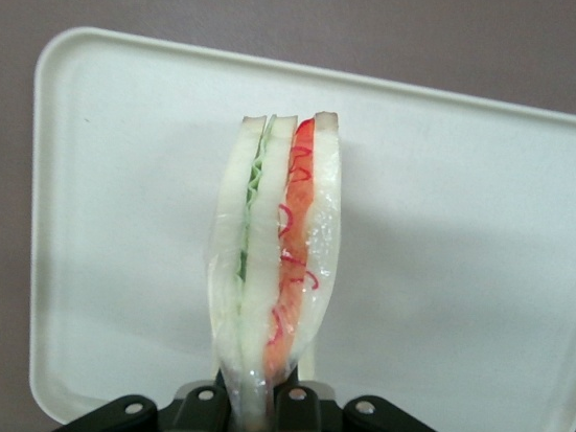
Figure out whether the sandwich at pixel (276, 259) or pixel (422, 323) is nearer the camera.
Of the sandwich at pixel (276, 259) and pixel (422, 323), the one nearer the lens is the sandwich at pixel (276, 259).
